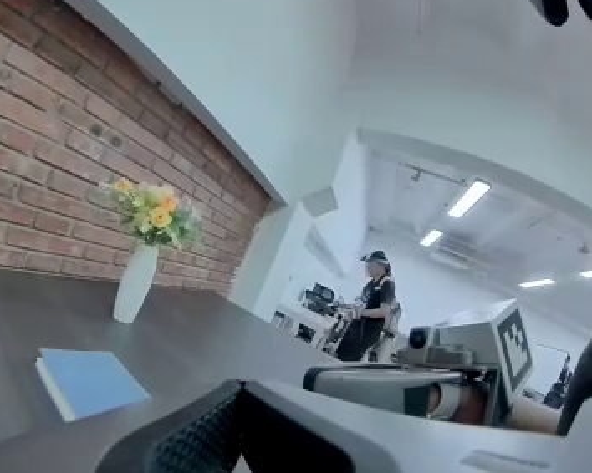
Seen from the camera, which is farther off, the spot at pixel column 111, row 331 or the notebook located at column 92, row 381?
spot at pixel column 111, row 331
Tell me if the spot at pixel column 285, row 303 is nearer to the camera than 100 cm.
Nope
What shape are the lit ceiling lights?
The ceiling lights are long, narrow rectangles.
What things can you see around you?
I can see a vase of flowers, a book, a brick wall, ceiling lights and a person in dark clothes.
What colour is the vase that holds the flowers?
The vase is white.
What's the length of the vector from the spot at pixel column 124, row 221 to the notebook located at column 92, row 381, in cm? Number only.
35.0
